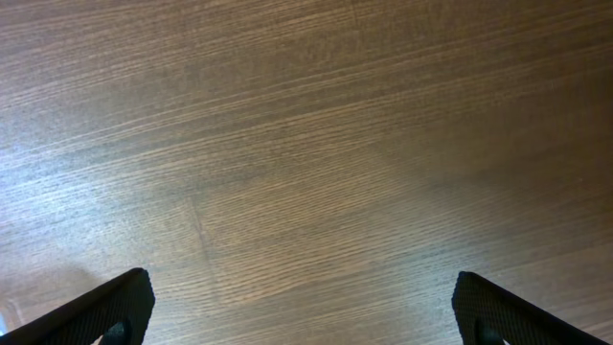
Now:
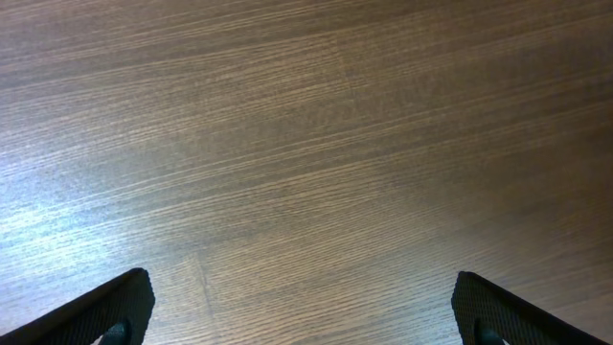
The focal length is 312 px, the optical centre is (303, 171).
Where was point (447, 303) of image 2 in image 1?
[450, 249]
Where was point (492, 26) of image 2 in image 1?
out of view
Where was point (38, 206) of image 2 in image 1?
[18, 148]
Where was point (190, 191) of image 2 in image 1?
[180, 132]
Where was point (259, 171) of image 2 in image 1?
[254, 110]
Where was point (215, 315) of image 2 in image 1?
[212, 261]
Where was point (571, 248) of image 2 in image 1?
[582, 195]
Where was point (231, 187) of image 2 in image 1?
[225, 128]
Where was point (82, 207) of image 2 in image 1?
[66, 149]
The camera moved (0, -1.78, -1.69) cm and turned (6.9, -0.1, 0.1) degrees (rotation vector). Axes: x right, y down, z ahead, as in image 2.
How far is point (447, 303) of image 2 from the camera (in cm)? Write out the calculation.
In image 1: (450, 249)
Lens distortion: small
Corrected for the turn = (450, 249) rotated by (-6.9, 0.1, -0.1) degrees = (457, 290)
Parallax in y = 290 - 303 = -13 px
Pixels from centre = 290 - 171 = 119 px
Depth = (focal length * move down - pixels from centre * move ahead) / parallax = (312 * (-1.78) - 119 * (-1.69)) / (-13) = (-555.36 - (-201.11)) / (-13) = -354.25 / (-13) = 27.2 cm
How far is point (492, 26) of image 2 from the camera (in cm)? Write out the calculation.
In image 1: out of view, so can't triangulate
Depth: about 28.4 cm
